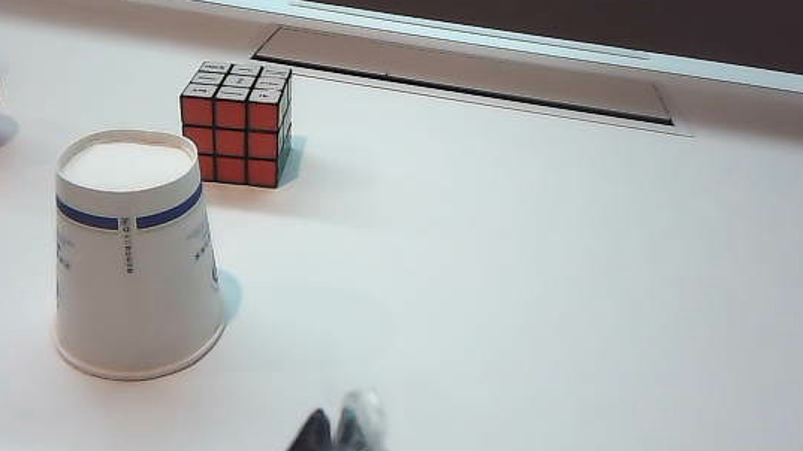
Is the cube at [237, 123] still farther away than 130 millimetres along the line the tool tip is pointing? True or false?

true

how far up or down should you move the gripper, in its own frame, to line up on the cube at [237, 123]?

Move the gripper 113 millimetres down.

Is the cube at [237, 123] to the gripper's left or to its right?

It's left for the cube at [237, 123].

